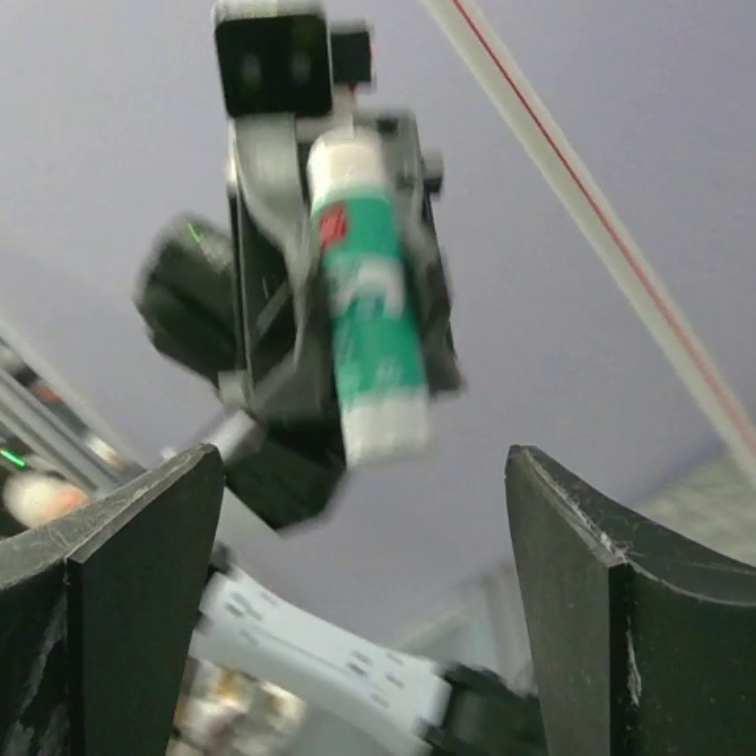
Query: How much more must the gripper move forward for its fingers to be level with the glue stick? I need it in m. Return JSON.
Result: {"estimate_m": 0.020}
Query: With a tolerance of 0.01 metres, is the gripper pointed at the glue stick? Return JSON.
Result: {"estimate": false}
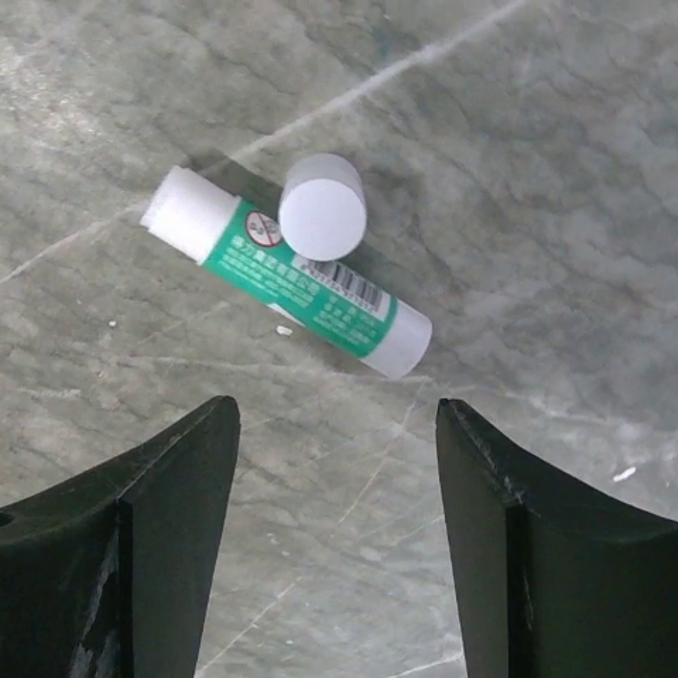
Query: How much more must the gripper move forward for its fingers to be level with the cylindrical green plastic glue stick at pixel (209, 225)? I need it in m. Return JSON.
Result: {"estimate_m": 0.027}
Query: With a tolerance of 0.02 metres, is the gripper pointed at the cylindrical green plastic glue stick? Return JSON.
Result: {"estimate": false}
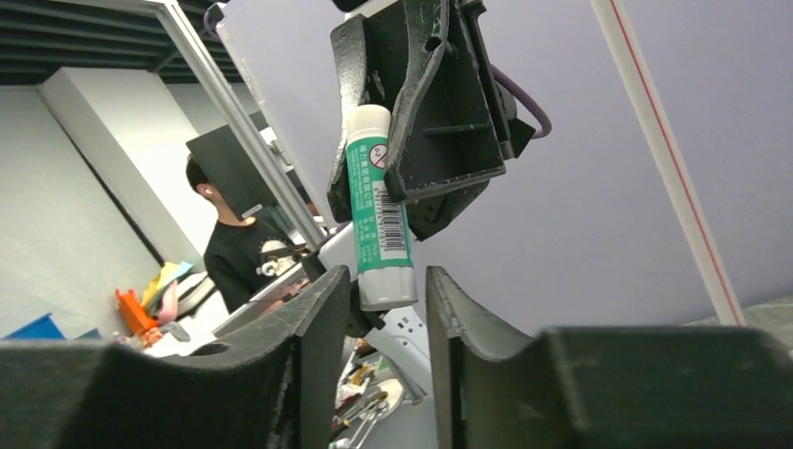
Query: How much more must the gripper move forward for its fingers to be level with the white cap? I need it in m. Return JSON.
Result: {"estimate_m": 0.045}
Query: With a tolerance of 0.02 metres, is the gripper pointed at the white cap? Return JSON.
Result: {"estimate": false}
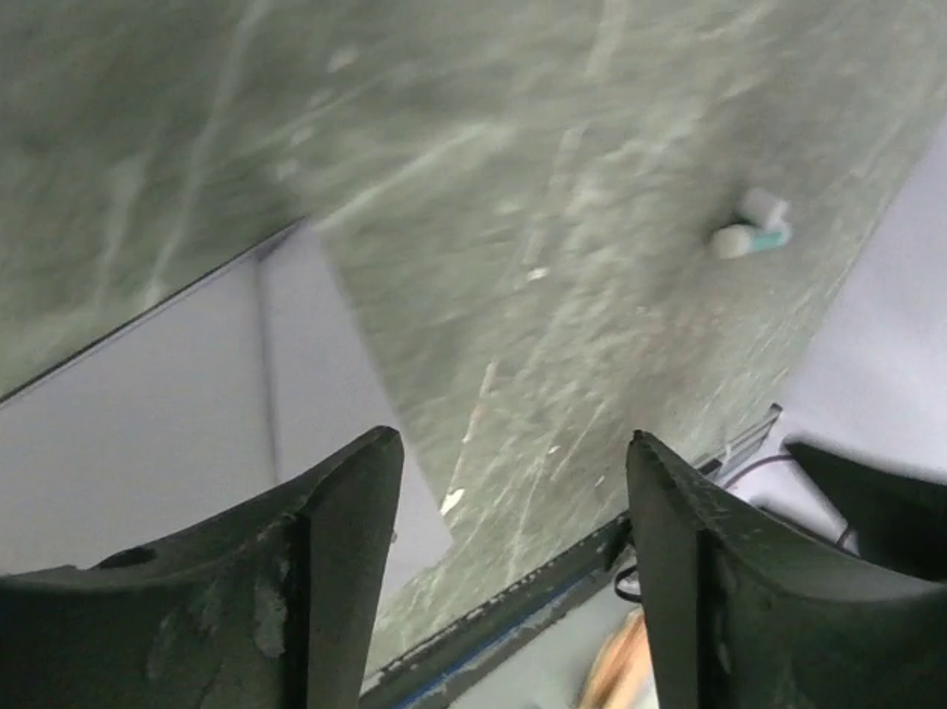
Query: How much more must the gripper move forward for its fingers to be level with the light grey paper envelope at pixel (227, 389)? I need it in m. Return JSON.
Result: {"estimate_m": 0.030}
